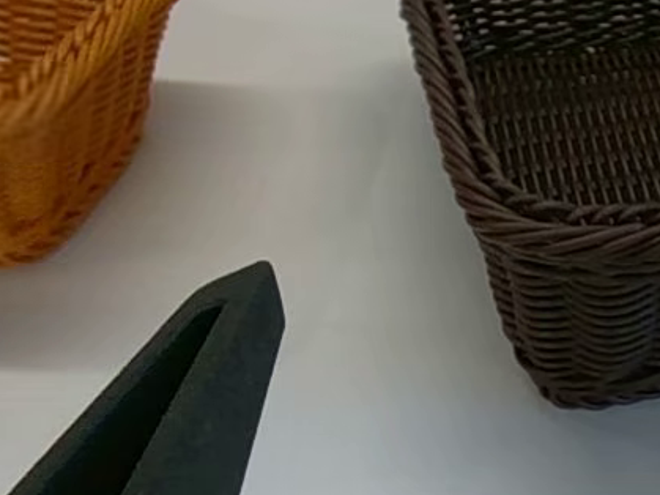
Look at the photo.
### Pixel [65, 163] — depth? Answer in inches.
16.1 in

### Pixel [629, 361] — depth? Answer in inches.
12.0 in

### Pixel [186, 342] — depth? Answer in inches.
4.3 in

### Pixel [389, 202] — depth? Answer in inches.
17.3 in

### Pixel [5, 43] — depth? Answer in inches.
20.8 in

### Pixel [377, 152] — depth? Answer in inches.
18.7 in

